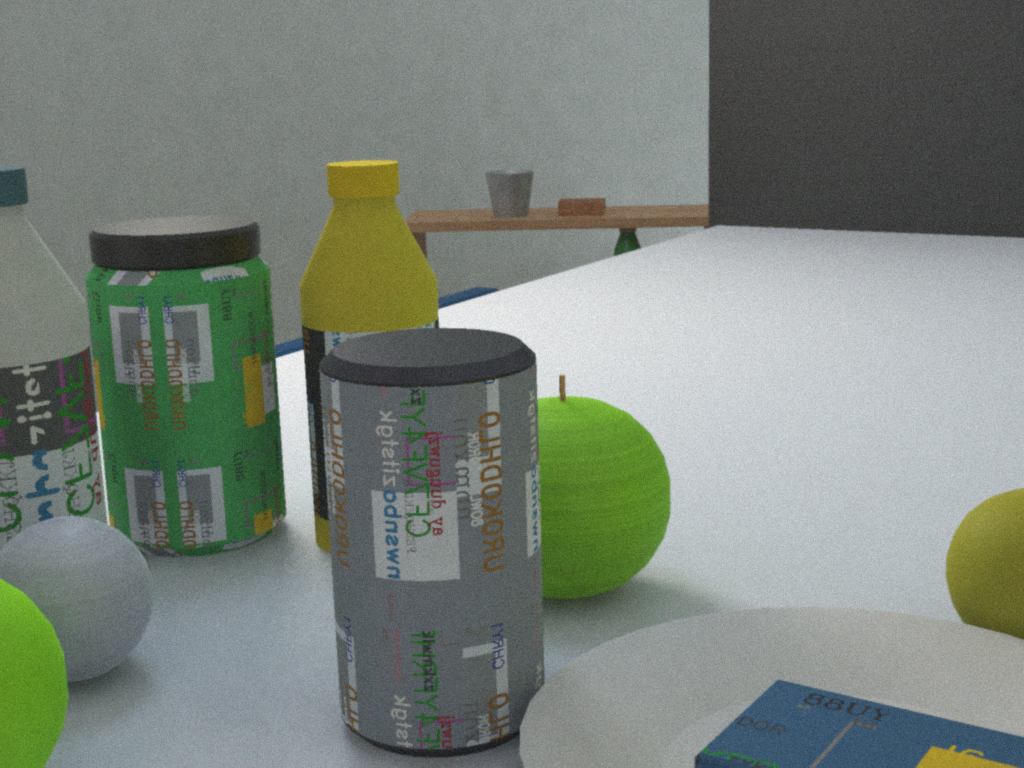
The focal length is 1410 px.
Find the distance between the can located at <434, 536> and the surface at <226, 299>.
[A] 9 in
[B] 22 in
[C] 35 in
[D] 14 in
[A] 9 in
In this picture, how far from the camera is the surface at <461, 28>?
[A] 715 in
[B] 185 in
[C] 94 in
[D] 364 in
[B] 185 in
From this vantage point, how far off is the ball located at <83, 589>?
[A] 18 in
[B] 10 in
[A] 18 in
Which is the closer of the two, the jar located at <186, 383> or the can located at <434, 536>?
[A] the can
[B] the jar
[A] the can
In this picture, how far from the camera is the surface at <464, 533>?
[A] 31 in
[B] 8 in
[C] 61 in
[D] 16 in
[D] 16 in
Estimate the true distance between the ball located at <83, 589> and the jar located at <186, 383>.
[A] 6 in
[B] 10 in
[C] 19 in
[A] 6 in
